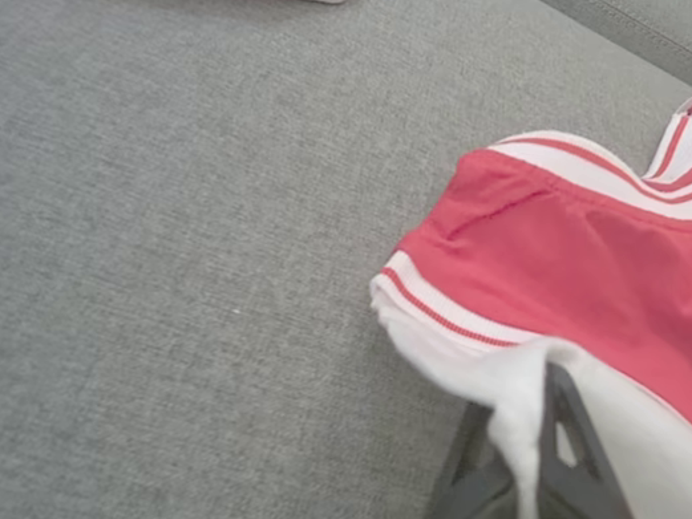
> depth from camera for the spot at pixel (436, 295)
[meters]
0.173 m.
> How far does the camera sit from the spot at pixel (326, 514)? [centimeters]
14.5 cm.
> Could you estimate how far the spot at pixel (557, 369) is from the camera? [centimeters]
9.3 cm.
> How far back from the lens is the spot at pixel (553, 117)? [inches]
10.5 in.
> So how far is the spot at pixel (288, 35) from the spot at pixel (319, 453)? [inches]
6.1 in.
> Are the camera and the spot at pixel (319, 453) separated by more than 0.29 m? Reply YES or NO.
NO.
